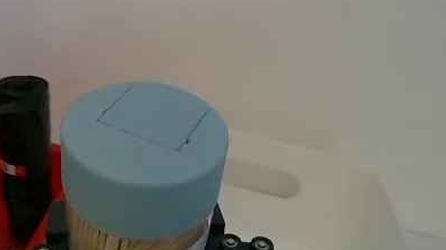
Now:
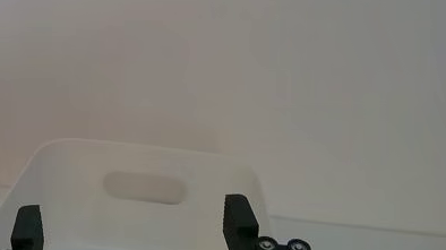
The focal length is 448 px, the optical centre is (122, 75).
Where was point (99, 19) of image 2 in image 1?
[225, 10]
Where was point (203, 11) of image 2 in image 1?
[335, 11]
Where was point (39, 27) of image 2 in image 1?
[164, 12]
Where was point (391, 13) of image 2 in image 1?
out of view
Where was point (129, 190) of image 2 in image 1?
[240, 178]
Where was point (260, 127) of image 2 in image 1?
[376, 131]
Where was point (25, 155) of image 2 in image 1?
hidden
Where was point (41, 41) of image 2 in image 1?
[164, 25]
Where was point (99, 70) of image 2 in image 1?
[217, 59]
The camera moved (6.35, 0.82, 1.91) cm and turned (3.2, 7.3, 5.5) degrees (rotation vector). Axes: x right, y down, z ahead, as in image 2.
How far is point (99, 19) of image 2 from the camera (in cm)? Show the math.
Same point in image 1: (225, 10)
Lens distortion: small
With the camera's turn undone = (225, 10) rotated by (-3.2, -7.3, -5.5) degrees = (161, 30)
Shift in x = 161 - 99 = 62 px
Pixels from centre = 161 - 122 = 39 px
Depth = (focal length × move right - pixels from centre × move ahead) / shift = (448 × 6.35 - 39 × 1.91) / 62 = (2844.8 - 74.49) / 62 = 2770.31 / 62 = 44.7 cm
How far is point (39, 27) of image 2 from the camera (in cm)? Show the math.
Same point in image 1: (164, 12)
Lens distortion: small
With the camera's turn undone = (164, 12) rotated by (-3.2, -7.3, -5.5) degrees = (102, 37)
Shift in x = 102 - 39 = 63 px
Pixels from centre = 102 - 122 = -20 px
Depth = (focal length × move right - pixels from centre × move ahead) / shift = (448 × 6.35 - (-20) × 1.91) / 63 = (2844.8 - (-38.2)) / 63 = 2883 / 63 = 45.8 cm
